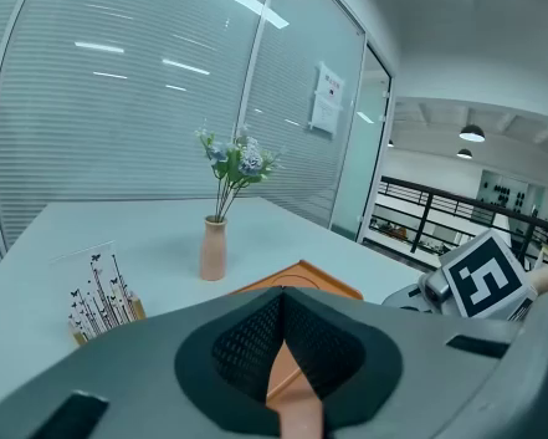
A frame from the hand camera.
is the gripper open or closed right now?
Looks closed, fingertips together
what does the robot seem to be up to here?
The gripper is reaching over an orange tray on the table, but the exact task isn't clear from this frame.
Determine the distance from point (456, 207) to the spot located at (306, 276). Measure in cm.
Close to 319.0 cm.
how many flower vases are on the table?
There is one vase on the table.
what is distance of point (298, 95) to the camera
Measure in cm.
I'd say 104.3 cm.
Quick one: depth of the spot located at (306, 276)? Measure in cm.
Close to 34.2 cm.
